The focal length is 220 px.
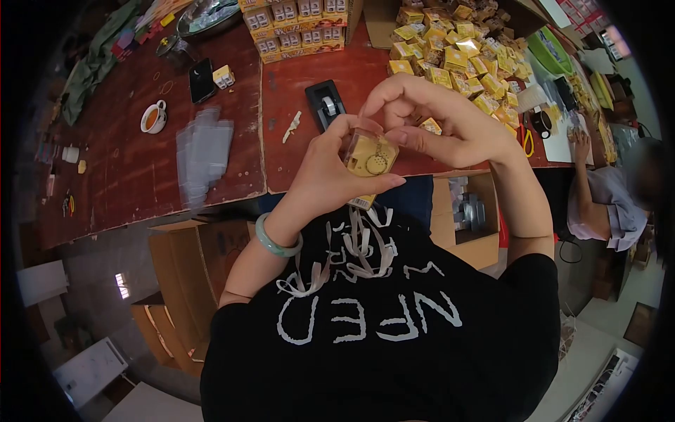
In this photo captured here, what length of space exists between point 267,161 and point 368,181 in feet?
0.935

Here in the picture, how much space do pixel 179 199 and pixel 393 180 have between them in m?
0.473

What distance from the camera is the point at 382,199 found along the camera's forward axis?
1.704 ft

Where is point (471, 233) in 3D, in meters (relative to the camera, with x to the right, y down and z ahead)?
(0.700, 0.103, 1.009)

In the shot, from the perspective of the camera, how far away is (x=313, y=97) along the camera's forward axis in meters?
0.366

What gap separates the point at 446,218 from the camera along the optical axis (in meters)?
0.764

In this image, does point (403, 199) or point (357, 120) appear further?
point (403, 199)

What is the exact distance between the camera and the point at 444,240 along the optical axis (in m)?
0.766

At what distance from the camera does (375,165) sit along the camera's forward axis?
233mm

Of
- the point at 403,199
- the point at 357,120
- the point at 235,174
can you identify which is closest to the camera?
the point at 357,120

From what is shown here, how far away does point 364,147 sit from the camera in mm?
225

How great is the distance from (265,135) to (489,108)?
19.49 inches

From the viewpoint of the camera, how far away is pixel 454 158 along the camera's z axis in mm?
153

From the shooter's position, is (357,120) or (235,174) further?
(235,174)

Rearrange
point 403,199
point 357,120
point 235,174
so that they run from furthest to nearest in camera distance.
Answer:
point 403,199 → point 235,174 → point 357,120

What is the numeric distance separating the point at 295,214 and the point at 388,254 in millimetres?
133

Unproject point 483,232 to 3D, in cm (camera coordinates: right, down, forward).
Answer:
(75.3, 9.7, 96.1)

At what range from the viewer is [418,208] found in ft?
1.690

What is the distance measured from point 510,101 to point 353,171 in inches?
20.76

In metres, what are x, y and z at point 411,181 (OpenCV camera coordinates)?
(0.172, -0.081, 0.510)

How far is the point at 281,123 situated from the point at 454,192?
882 millimetres

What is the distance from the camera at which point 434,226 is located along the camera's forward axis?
0.754 m
